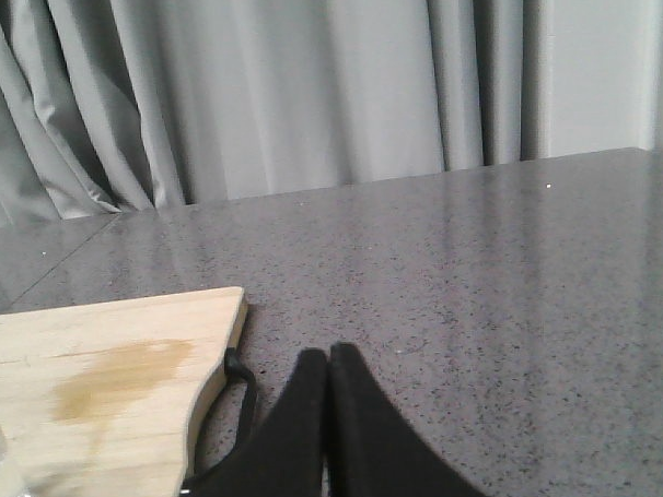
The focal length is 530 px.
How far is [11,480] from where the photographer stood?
0.681 feet

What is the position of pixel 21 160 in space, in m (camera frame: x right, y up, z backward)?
(-0.402, 0.115, -0.699)

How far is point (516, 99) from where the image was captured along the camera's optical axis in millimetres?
686

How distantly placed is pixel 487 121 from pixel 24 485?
2.107ft

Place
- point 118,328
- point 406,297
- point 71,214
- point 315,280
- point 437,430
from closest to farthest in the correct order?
point 437,430 → point 118,328 → point 406,297 → point 315,280 → point 71,214

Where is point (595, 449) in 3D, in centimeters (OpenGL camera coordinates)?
(11.4, -8.7, -23.4)

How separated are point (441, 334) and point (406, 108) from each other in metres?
0.41

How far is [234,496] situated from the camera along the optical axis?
0.07 m

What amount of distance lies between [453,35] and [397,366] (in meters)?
0.48

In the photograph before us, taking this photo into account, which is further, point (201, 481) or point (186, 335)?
point (186, 335)

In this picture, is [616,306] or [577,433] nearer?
[577,433]

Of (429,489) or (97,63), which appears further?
(97,63)

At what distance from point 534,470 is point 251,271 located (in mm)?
296

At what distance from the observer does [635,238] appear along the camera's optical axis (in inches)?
16.93

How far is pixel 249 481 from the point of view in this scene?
6.9cm

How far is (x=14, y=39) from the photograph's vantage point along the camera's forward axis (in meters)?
0.62

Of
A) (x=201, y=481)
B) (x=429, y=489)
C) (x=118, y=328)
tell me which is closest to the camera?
(x=429, y=489)

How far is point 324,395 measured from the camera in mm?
93

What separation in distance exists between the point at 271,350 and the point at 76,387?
112mm

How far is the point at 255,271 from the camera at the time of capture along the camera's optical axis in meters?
0.47

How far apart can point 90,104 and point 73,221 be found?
155 mm

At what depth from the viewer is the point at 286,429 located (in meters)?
0.08

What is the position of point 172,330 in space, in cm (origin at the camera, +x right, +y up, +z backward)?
(-10.2, -5.3, -34.7)
